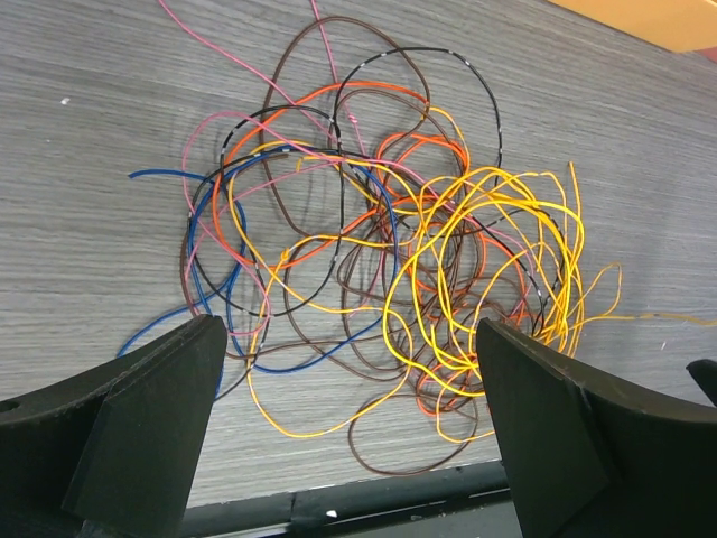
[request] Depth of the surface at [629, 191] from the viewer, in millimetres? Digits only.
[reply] 340
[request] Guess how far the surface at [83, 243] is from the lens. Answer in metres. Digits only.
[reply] 0.204
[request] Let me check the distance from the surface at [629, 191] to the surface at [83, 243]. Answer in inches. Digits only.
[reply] 14.5
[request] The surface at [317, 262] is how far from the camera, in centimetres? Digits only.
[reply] 25.2
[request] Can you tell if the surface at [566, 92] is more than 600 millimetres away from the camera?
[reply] no
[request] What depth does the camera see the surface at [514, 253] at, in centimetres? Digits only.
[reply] 30.7
